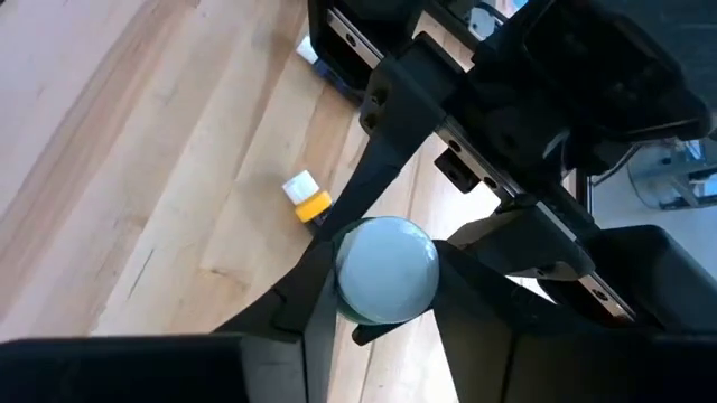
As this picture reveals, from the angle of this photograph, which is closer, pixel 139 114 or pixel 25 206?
pixel 25 206

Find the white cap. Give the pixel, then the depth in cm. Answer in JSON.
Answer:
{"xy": [370, 308], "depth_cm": 9.3}

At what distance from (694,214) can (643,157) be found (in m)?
0.865

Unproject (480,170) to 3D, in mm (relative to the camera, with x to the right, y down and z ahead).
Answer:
(49, -11, 147)

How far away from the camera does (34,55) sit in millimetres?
251

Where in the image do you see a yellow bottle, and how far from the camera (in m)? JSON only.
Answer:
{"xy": [305, 195], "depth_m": 0.316}

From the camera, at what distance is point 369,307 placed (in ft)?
0.304

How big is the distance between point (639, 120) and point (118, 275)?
0.971ft

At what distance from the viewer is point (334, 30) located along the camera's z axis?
157 millimetres

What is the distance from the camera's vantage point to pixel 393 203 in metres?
0.403

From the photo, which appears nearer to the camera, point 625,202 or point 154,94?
point 154,94

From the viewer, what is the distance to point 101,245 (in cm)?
25.0

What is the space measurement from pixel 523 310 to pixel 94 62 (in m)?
0.329

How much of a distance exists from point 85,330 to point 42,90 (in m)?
0.166

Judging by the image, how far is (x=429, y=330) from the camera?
39.3 cm

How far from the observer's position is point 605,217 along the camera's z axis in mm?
2527

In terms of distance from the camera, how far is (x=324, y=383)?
0.267 ft

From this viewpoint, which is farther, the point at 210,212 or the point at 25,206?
the point at 210,212

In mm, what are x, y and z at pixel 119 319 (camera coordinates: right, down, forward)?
(-162, 82, 247)
